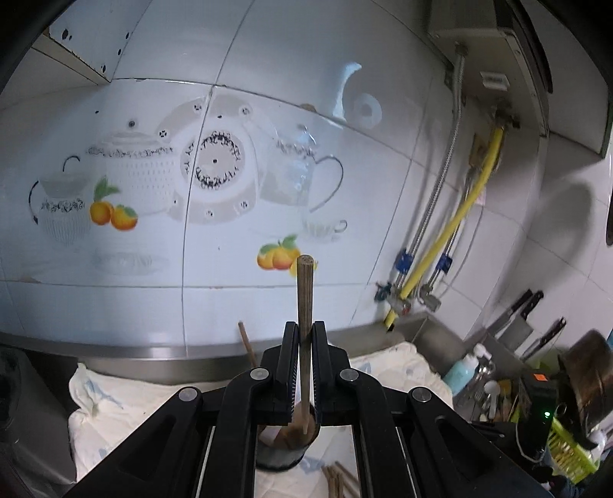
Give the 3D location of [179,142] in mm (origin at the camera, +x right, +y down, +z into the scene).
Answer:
(-135, -131, 199)

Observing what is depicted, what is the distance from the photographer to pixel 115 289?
0.757 ft

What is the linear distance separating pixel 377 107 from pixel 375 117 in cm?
1.7

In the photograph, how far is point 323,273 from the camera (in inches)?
15.18

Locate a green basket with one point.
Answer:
[571,448]

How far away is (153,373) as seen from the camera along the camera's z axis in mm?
283

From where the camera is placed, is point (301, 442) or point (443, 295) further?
point (443, 295)

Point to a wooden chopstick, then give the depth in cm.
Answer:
(305, 303), 11.2 cm

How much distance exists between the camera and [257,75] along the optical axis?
196 millimetres

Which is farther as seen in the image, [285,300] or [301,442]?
[285,300]

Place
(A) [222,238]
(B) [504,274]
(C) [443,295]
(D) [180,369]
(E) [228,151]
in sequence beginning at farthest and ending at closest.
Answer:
(C) [443,295]
(B) [504,274]
(D) [180,369]
(A) [222,238]
(E) [228,151]

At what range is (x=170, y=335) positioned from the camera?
11.91 inches

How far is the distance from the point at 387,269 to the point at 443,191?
0.721 ft

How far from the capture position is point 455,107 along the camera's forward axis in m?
0.264

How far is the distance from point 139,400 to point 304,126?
18.93 inches

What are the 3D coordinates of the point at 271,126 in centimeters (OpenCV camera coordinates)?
(-4.1, -16.1, 23.7)

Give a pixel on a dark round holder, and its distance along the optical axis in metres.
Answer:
(282,458), 0.235 metres

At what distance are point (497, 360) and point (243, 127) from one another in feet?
3.105

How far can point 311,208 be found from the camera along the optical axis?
12.46 inches

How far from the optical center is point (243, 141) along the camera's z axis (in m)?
0.233
